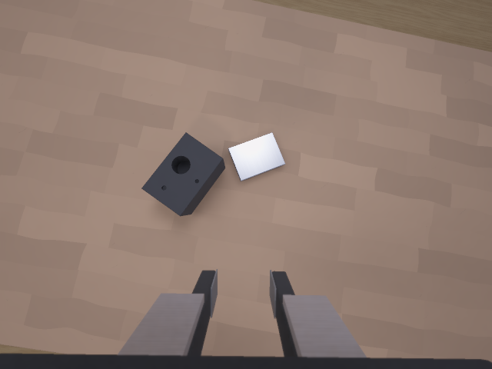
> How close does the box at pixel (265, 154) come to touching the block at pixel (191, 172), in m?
0.013
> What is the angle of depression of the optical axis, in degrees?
83
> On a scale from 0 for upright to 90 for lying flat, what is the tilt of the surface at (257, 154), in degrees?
90
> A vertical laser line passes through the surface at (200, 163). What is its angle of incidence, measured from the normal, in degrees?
0
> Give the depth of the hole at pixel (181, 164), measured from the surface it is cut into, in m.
0.024
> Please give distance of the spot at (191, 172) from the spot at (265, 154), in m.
0.111
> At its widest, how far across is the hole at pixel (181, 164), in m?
0.022
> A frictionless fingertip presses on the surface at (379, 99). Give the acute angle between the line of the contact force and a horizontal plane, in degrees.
90
